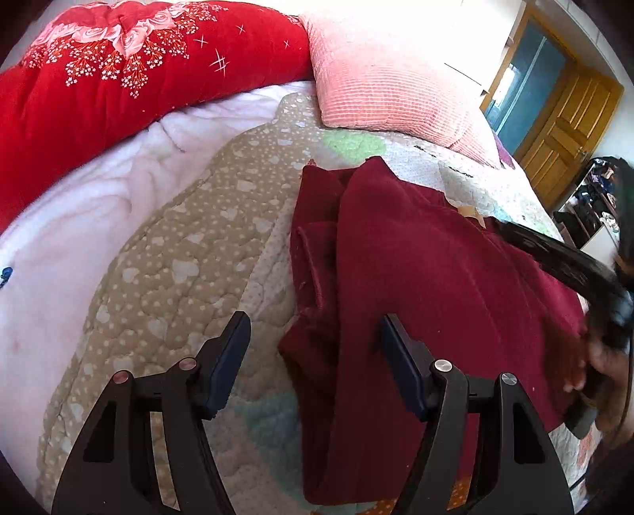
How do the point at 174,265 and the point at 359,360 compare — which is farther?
the point at 174,265

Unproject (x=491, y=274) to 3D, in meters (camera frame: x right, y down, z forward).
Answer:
(0.139, 0.012, 0.153)

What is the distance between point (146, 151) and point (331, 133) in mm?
226

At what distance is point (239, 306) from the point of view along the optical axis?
0.138 metres

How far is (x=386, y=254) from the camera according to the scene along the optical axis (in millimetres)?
132

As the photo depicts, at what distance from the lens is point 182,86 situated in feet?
0.691

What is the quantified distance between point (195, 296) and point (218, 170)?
0.122 metres

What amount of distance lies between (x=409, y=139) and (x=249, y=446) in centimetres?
42.3

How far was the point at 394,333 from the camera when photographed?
95 millimetres

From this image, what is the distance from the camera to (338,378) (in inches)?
3.82

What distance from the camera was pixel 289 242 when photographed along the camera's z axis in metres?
0.177

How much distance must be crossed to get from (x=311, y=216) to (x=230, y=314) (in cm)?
7.8

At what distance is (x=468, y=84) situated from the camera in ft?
4.012

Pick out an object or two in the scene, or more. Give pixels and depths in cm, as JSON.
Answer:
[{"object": "quilt", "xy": [190, 246], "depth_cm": 14.8}, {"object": "pink pillow", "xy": [380, 79], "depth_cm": 26.3}]

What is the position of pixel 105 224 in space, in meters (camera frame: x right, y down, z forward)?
(-0.172, -0.029, 0.147)

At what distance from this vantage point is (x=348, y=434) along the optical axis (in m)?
0.084

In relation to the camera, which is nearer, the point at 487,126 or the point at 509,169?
the point at 487,126

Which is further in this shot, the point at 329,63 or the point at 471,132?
the point at 471,132
